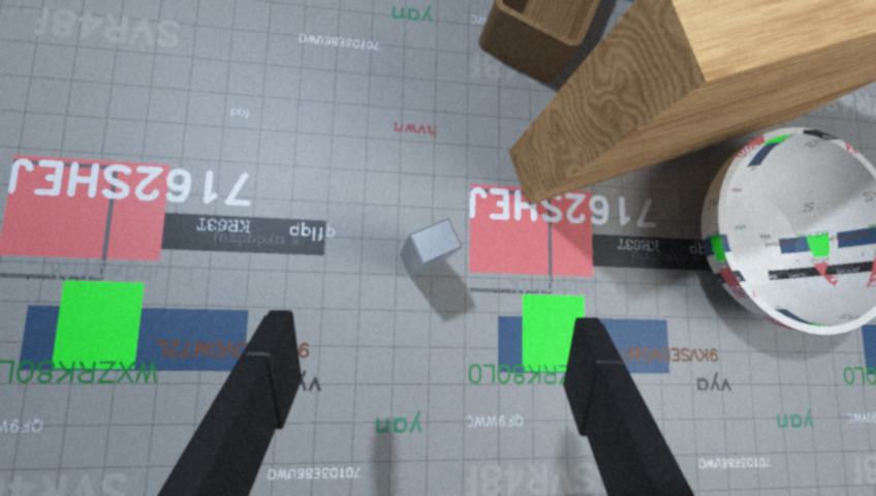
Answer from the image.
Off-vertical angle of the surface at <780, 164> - 37°
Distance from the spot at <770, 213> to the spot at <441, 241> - 248 mm
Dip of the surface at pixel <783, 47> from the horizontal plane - 0°
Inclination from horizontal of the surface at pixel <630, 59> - 90°
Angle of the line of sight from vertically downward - 12°
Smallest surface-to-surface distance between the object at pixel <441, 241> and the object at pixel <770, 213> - 152 mm
